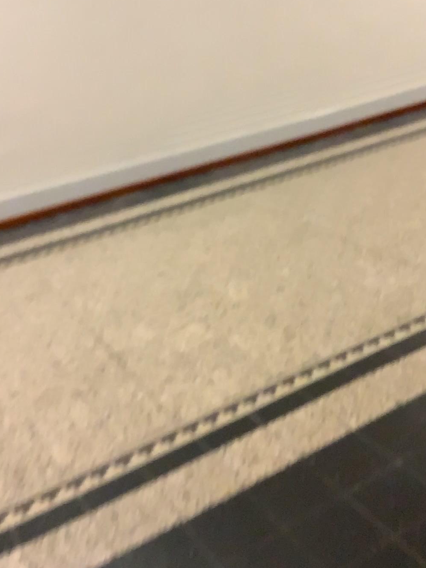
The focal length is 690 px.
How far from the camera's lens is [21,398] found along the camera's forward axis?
267 centimetres

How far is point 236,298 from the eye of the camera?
10.4 feet

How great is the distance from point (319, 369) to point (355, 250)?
106 cm

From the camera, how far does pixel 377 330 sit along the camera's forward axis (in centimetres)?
269

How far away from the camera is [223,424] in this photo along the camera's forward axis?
2.34 metres

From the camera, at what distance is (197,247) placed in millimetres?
3898

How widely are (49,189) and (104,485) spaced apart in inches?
120

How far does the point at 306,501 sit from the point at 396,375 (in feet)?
2.20

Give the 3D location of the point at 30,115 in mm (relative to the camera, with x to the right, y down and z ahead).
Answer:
(-1216, -1121, 4590)

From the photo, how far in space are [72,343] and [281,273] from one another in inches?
41.1

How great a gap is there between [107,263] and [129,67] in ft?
5.60

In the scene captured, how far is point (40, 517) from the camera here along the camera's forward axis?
2.09 meters

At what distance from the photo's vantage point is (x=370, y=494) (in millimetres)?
1925

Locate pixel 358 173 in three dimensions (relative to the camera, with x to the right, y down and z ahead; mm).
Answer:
(981, -745, 4617)

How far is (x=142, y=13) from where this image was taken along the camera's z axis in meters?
4.75

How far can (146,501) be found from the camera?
2.01 meters

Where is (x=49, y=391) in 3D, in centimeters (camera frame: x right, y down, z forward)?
(-61, 40, 268)

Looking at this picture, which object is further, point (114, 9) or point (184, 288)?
point (114, 9)

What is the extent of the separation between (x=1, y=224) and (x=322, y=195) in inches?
84.3
